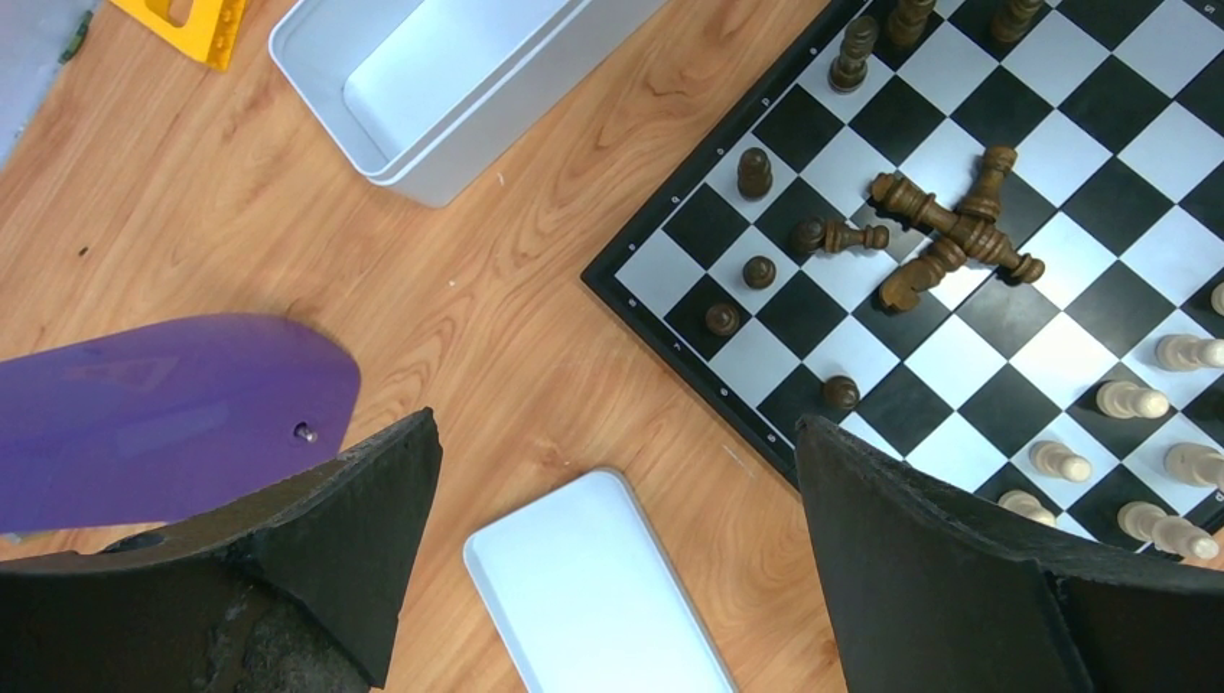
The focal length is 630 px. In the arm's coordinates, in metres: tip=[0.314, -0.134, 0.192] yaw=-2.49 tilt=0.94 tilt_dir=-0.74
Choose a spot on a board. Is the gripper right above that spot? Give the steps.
Board: at (979, 368)
Spot straight below the gripper: (697, 396)
Offset right in the image ≈ 0.129 m
Offset up in the image ≈ 0.015 m
Image right, in the arm's axes = (cos(yaw), sin(yaw)) = (cos(-2.49), sin(-2.49)) = (-0.795, -0.606)
Image up, in the arm's axes = (-sin(yaw), cos(yaw)) = (0.606, -0.795)
Move = offset right * image right + offset up * image up = 0.129 * (-0.795, -0.606) + 0.015 * (0.606, -0.795) = (-0.093, -0.090) m
Goal = tip + move = (0.314, -0.134) + (-0.093, -0.090) = (0.221, -0.224) m
Distance to move = sqrt((-0.093)^2 + (-0.090)^2) = 0.129 m
Lined up (within 0.02 m)? 0.129 >= 0.02, so no
